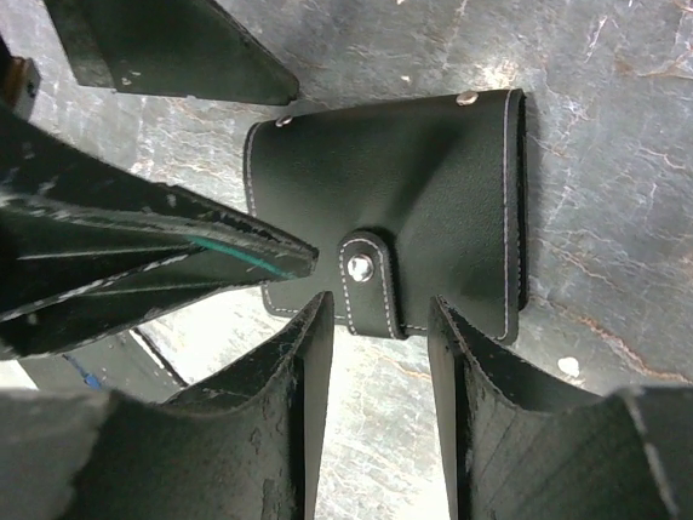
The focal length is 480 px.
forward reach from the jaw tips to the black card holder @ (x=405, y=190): 4 cm
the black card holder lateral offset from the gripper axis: right 1 cm
